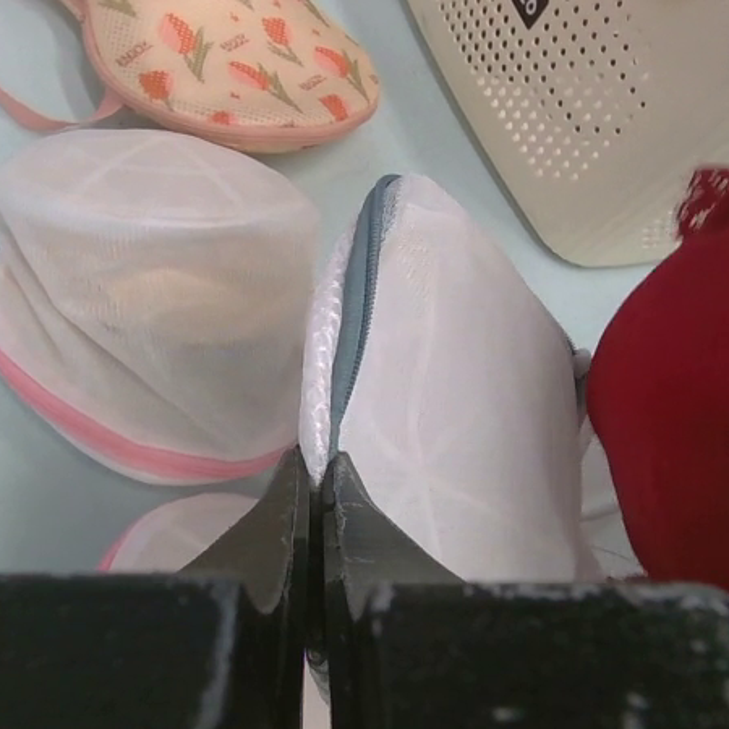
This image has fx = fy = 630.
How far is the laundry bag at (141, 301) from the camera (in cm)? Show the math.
Physical span ≈ 16.7 cm
Edge pixels: (124, 472), (160, 131)
Span in pixels = √((160 - 124)² + (472 - 131)²) = 343 px
Depth = focal length × physical span / span in pixels = 630 × 16.7 / 343 = 30.7 cm
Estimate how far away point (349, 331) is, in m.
0.14
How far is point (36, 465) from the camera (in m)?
0.30
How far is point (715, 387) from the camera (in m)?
0.16
